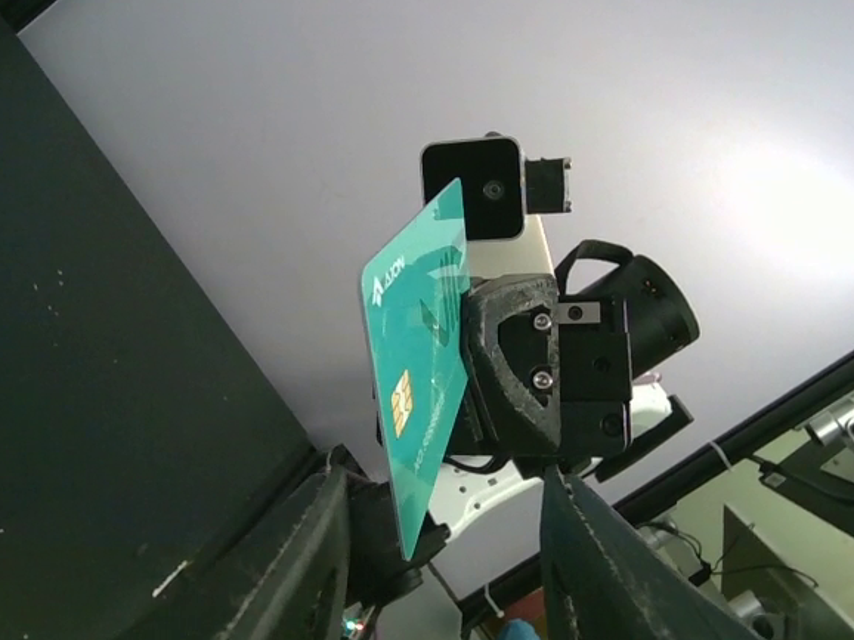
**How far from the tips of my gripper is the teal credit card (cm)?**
3.9

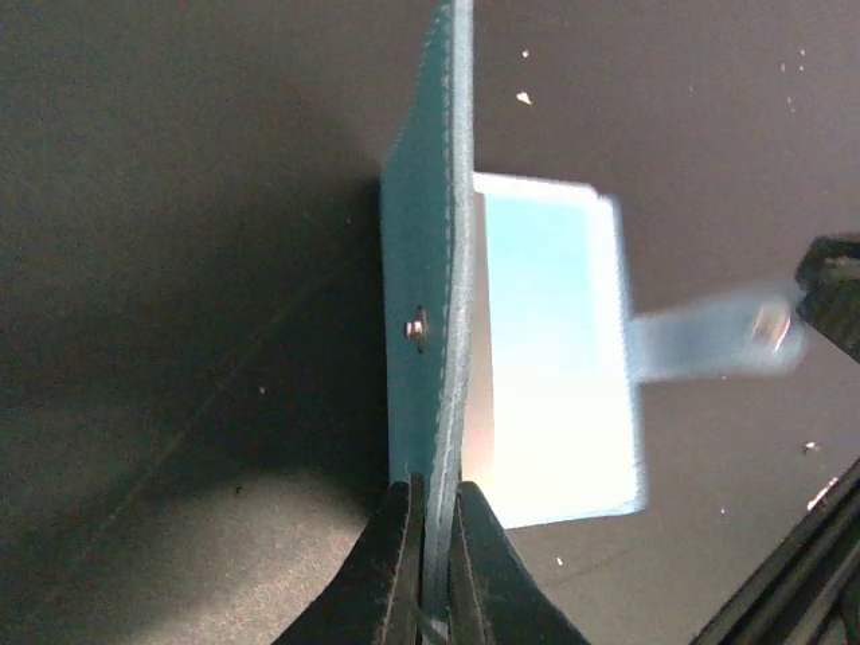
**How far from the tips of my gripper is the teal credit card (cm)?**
5.6

